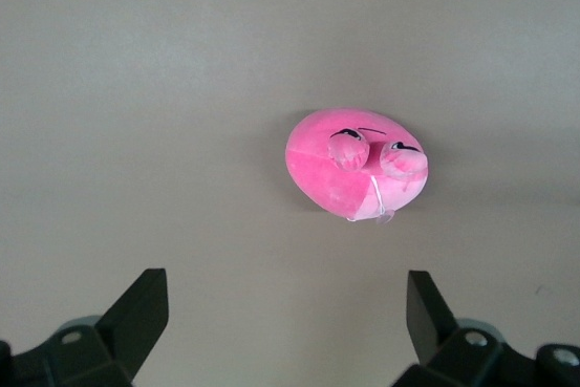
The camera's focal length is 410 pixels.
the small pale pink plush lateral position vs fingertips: 5.9 centimetres to the right
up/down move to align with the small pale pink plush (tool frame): 1.3 centimetres up
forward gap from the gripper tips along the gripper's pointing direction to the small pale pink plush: 27.0 centimetres
